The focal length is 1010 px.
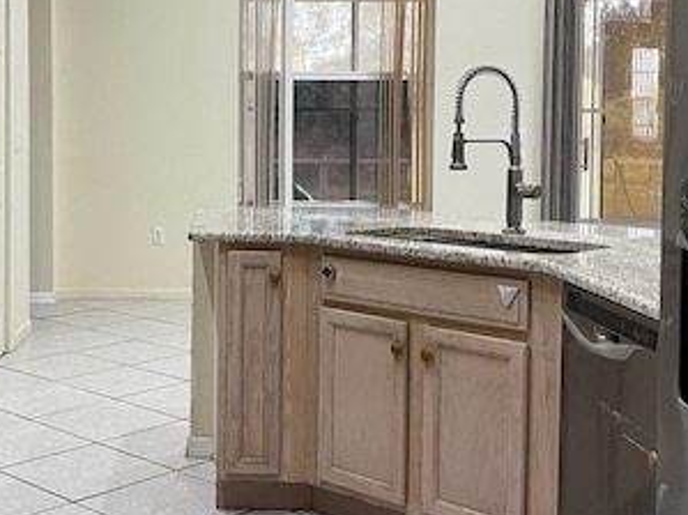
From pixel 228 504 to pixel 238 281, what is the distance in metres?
0.72

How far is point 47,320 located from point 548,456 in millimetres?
3980

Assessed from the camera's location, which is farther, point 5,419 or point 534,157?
point 534,157

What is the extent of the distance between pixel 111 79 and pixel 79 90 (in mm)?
222

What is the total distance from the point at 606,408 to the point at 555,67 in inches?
179

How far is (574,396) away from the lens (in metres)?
2.53

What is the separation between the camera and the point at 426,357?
2846 millimetres

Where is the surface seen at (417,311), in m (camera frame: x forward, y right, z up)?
(2.86, 0.20, -0.14)

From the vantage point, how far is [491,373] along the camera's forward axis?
273 cm

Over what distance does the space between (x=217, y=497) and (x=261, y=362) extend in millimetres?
486

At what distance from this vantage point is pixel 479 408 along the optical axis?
9.06ft

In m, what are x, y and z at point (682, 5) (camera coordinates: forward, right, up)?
(1.63, 0.52, 0.40)

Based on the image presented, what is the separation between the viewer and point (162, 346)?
213 inches

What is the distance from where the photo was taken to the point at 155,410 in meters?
4.29

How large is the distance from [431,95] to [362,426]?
385cm

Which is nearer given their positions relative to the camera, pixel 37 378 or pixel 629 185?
pixel 37 378

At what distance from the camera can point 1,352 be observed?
5.00 metres

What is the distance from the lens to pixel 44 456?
368 centimetres

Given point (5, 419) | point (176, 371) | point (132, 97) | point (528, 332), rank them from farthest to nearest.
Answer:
point (132, 97)
point (176, 371)
point (5, 419)
point (528, 332)

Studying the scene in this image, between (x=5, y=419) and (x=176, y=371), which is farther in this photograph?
(x=176, y=371)

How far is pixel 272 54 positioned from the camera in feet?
21.0

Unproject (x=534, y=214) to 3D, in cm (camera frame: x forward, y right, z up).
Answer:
(666, 120, 28)

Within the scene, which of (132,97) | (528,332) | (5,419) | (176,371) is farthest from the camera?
(132,97)
